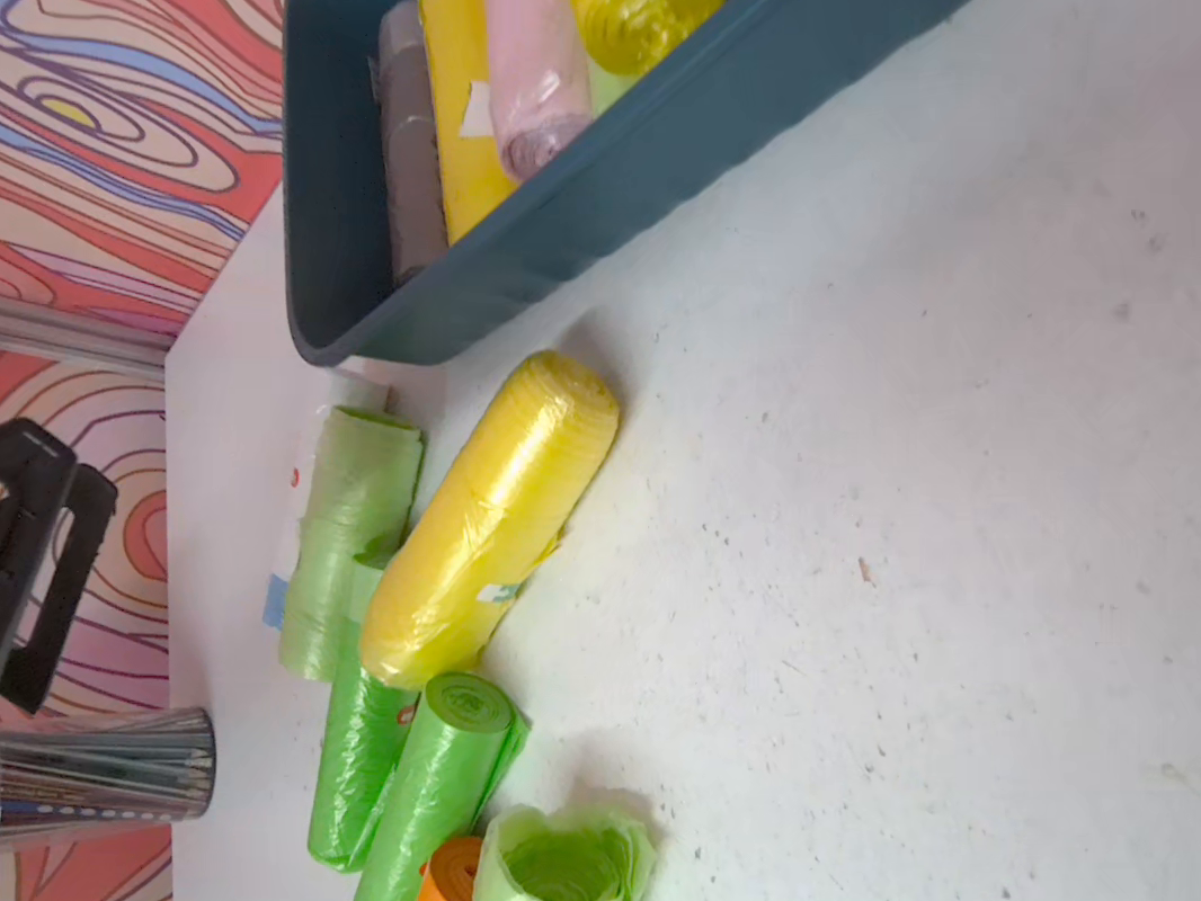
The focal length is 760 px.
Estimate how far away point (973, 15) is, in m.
0.224
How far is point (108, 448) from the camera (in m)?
0.766
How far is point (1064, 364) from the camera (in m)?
0.202
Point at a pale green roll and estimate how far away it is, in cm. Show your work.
Position in the image: (370, 447)
Opposite edges: (322, 680), (377, 413)
Apparent span = √((377 - 322)² + (680 - 413)²) = 273 px
Physical span ≈ 13.9 cm
Depth = focal length × physical span / apparent span = 760 × 13.9 / 273 = 38.7 cm
